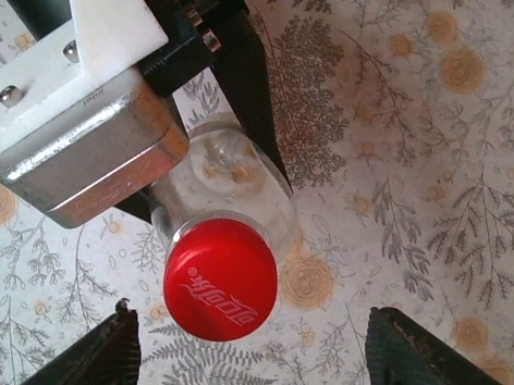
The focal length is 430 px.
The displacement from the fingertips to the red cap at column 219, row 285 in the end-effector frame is 1 cm to the left, 0 cm up and 1 cm forward.
